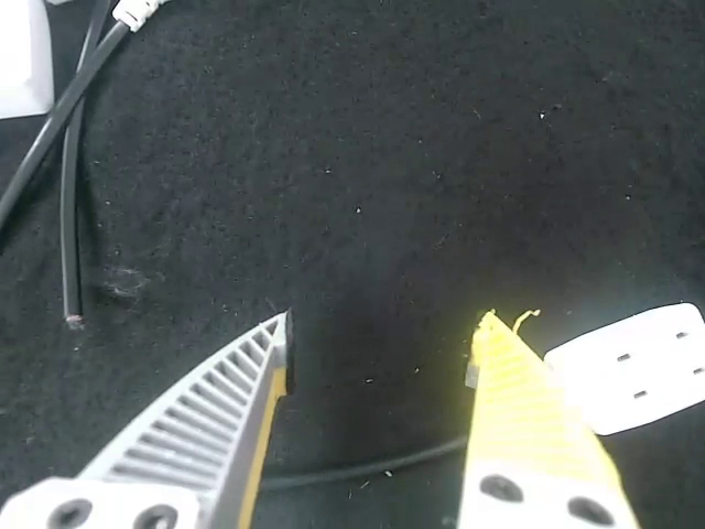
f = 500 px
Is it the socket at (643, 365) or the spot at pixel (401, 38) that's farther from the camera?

the spot at pixel (401, 38)

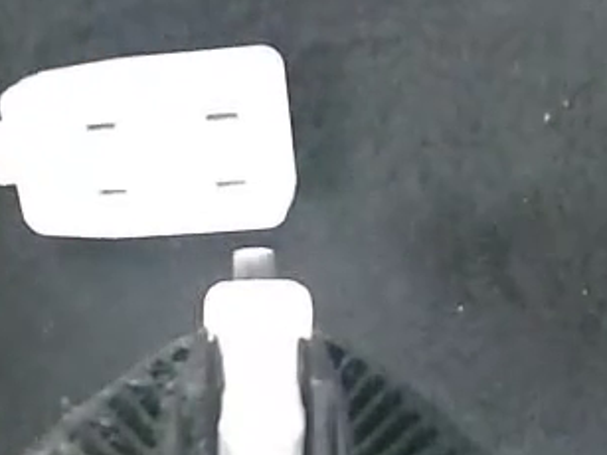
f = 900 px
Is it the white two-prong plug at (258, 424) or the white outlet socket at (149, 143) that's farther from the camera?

the white outlet socket

